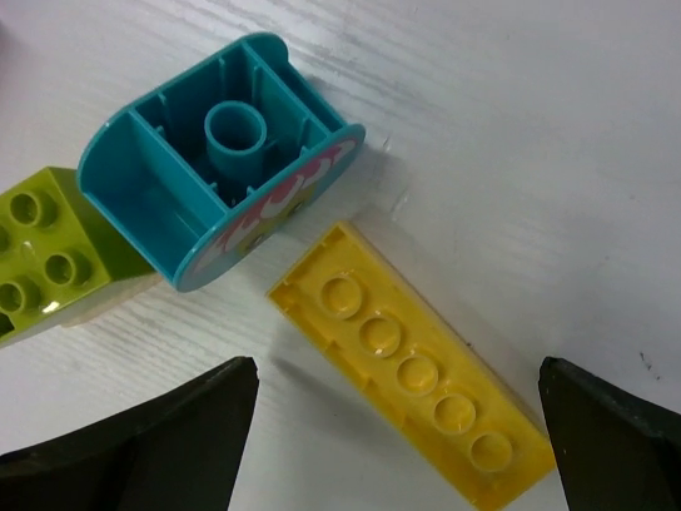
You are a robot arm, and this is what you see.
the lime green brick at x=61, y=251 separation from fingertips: 9.1 centimeters
